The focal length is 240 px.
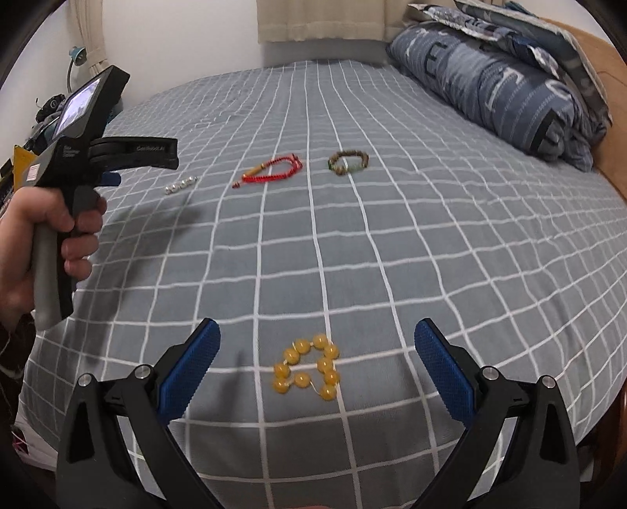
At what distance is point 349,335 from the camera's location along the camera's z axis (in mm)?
154

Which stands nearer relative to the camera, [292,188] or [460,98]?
[292,188]

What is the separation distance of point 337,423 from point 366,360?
4.5 centimetres

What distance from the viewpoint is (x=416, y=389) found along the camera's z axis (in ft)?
0.406

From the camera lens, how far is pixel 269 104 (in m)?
0.568

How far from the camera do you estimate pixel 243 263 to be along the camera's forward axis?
19.4cm

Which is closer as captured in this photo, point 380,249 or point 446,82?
point 380,249

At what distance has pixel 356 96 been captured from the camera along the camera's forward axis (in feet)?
1.960

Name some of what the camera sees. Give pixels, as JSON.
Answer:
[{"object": "pearl strand", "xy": [180, 185]}, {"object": "yellow bead bracelet", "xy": [308, 366]}, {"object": "brown bracelet", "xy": [348, 163]}, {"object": "red bracelet", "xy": [272, 171]}]

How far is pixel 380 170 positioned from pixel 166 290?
27.2cm

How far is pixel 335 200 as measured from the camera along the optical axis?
24.2 cm

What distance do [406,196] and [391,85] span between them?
2.401 feet

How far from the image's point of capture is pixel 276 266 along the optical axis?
0.191 m

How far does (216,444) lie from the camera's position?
0.101 m

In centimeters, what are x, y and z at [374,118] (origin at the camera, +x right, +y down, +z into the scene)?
(11.9, -30.3, 46.1)

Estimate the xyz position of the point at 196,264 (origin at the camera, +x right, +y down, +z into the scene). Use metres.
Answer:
(-0.109, 0.008, 0.194)

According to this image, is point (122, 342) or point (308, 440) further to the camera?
point (122, 342)

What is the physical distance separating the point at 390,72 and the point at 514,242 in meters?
0.952
